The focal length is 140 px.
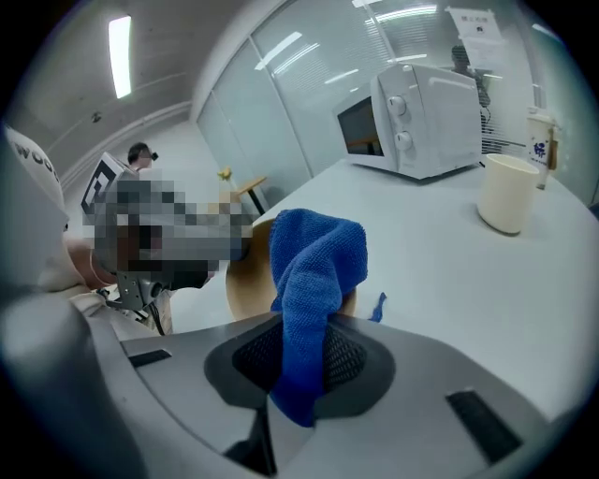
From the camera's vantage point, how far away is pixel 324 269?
0.273 ft

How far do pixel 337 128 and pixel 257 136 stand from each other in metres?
1.561

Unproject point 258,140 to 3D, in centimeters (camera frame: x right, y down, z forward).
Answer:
(-58.1, -133.3, 160.0)

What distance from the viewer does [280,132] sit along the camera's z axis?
136.3cm

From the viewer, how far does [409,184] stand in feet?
0.875

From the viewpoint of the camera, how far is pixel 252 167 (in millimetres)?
2025

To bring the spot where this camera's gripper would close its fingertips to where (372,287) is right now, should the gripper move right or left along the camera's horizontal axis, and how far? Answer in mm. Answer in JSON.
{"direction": "right", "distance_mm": 80}

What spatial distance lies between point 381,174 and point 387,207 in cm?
20.5

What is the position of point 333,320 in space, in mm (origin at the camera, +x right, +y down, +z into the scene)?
(20, 50, 83)

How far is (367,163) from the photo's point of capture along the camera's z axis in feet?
1.365

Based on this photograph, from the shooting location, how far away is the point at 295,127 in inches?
48.83

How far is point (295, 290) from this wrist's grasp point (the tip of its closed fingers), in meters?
0.037

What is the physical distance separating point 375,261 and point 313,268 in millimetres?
113

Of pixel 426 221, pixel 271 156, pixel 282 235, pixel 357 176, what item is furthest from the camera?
pixel 271 156

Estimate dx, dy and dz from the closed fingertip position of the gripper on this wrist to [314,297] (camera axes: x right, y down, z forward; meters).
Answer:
(0.014, -0.020, -0.028)

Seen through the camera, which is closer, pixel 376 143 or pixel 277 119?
pixel 376 143

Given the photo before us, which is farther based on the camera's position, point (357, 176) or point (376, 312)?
point (357, 176)

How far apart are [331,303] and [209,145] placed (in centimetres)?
348.3

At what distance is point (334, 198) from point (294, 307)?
0.312 m

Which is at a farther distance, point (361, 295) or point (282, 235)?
point (361, 295)

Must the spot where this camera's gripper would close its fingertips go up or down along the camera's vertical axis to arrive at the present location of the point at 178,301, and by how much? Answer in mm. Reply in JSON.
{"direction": "down", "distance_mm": 77}

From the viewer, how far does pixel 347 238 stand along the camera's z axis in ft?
0.285

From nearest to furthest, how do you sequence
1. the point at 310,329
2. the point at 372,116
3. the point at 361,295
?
the point at 310,329 → the point at 361,295 → the point at 372,116

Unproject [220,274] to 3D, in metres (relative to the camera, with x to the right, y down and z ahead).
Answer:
(-0.164, 0.066, 0.257)

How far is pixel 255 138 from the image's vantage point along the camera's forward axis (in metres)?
1.597

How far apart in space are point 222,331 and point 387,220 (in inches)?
9.57

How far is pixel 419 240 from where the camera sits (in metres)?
0.152
